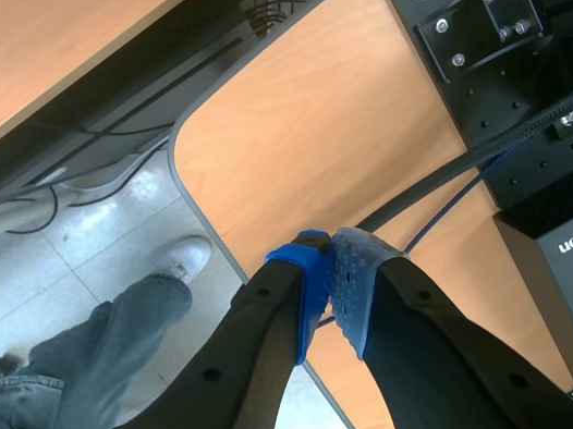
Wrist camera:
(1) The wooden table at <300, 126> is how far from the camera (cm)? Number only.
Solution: 38.2
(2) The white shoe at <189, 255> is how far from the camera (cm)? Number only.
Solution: 115.2
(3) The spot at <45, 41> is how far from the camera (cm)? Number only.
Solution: 38.4
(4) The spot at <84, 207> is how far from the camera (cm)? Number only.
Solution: 118.7
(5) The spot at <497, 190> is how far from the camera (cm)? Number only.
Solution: 38.8
